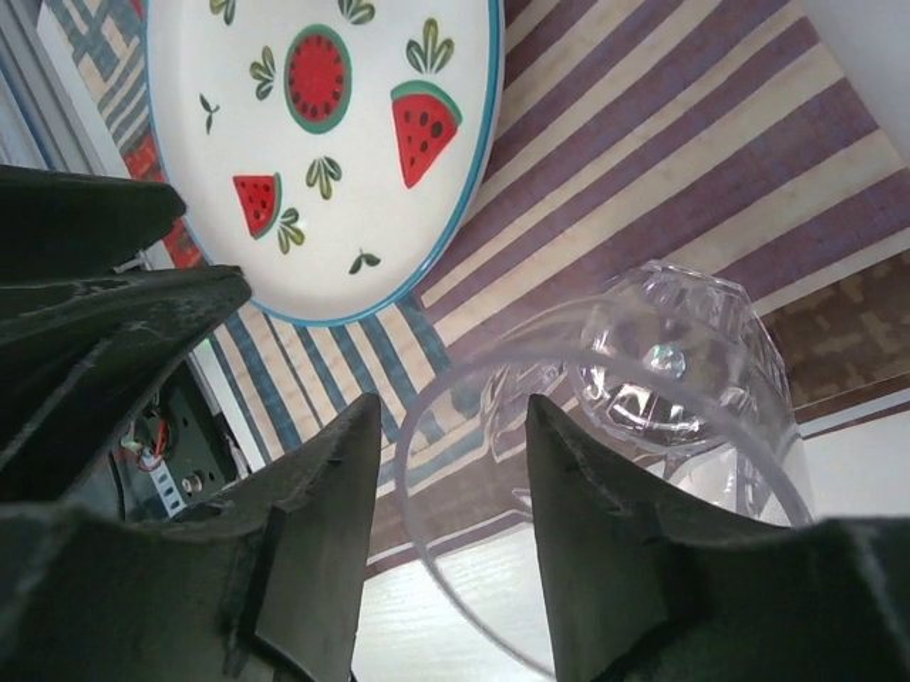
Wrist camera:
the plate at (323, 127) offset from gripper (L/R) = 2 in to the left
fingertip plane to the plate = 5 in
